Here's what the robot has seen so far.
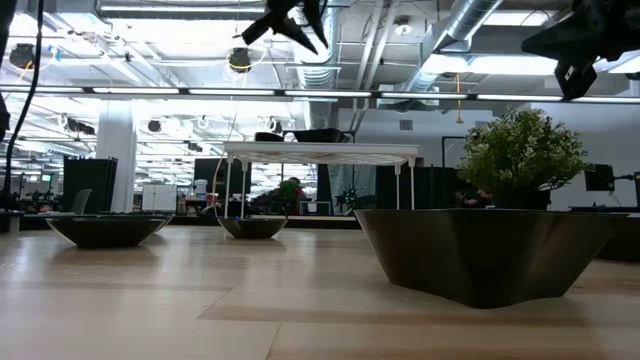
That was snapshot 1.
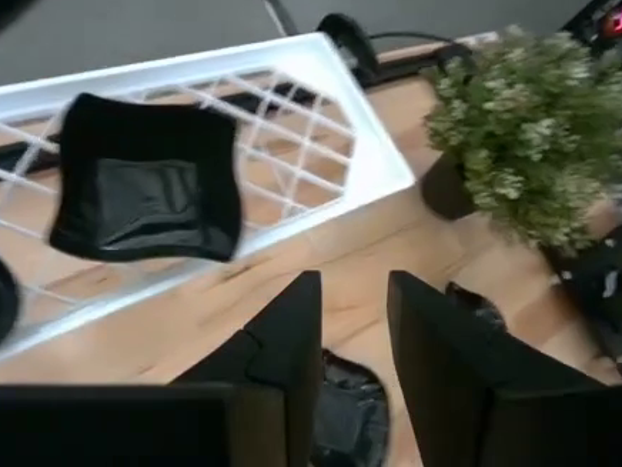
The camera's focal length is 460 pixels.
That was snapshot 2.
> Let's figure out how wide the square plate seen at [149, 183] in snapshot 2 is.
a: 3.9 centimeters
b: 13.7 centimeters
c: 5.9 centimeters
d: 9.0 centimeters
d
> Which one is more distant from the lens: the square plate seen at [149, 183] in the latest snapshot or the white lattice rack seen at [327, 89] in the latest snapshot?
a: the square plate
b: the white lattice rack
b
